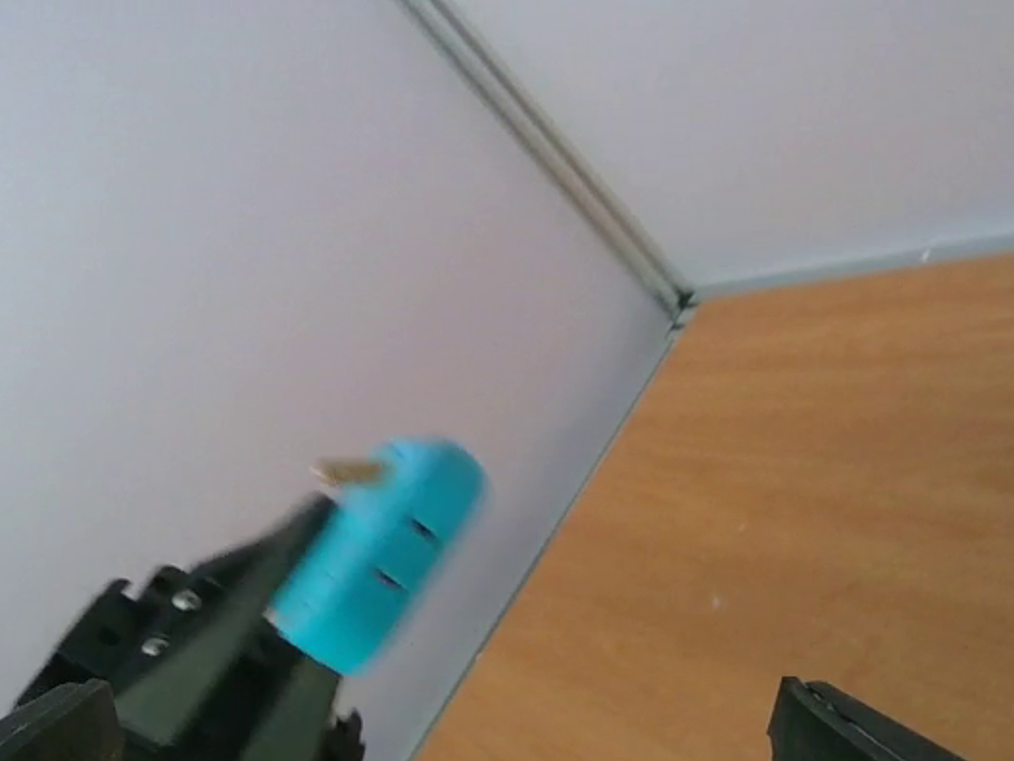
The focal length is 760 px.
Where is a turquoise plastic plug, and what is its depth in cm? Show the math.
Location: (356, 585)
Opposite edges: (308, 654), (447, 442)
Apparent span = √((447 − 308)² + (654 − 442)²) = 254 px
Physical span ≈ 5.3 cm
Distance from the camera = focal length × physical span ÷ apparent span = 760 × 5.3 ÷ 254 = 15.9 cm
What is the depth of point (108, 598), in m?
0.241
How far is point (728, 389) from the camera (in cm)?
64.8
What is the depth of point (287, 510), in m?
0.662
